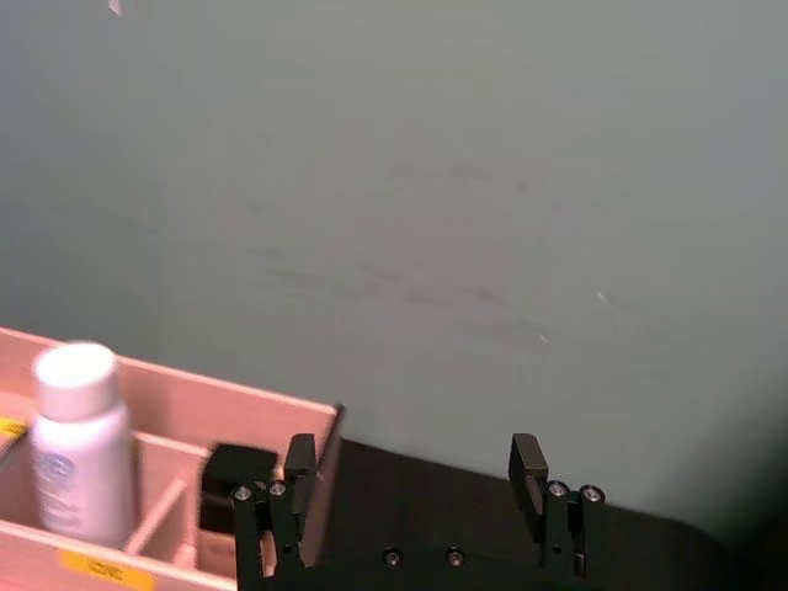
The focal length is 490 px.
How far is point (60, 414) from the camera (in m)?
0.230
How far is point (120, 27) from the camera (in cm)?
39.3
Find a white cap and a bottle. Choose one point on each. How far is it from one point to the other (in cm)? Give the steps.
White cap: at (75, 372), depth ≈ 23.2 cm
Bottle: at (80, 431), depth ≈ 23.5 cm
Offset across the image ≈ 2.9 cm
Depth offset = 23.5 − 23.2 = 0.3 cm
Straight-line distance = √(offset across the image² + depth offset²) = √(2.9² + 0.3²) = 2.9 cm
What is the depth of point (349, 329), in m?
0.470
